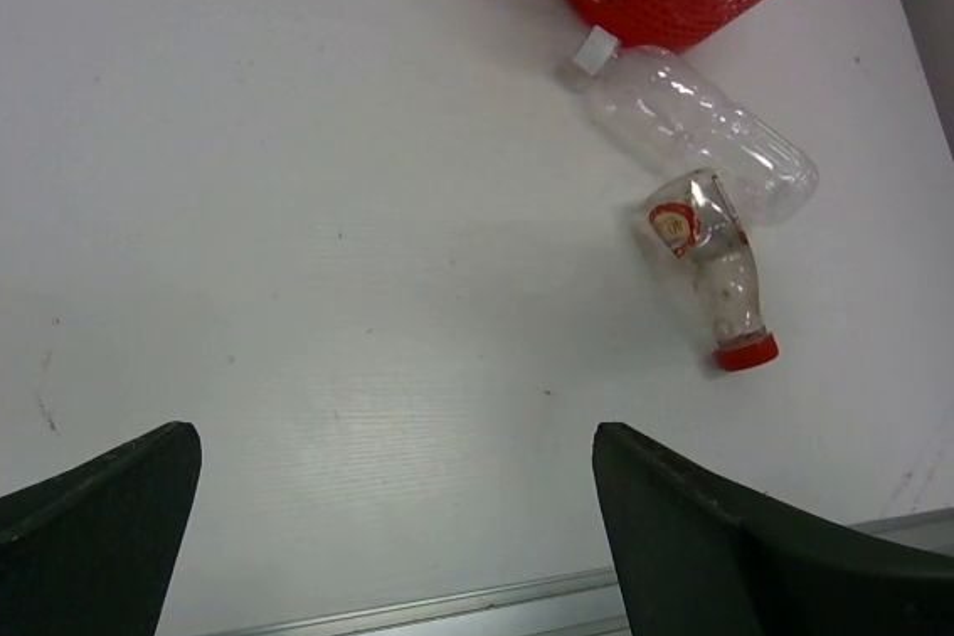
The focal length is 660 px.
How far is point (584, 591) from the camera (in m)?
0.408
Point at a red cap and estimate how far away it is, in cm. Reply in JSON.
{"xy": [746, 355], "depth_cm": 46.0}
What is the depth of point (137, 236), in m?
0.365
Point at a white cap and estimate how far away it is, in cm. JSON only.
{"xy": [601, 44], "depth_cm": 48.2}
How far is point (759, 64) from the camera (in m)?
0.594
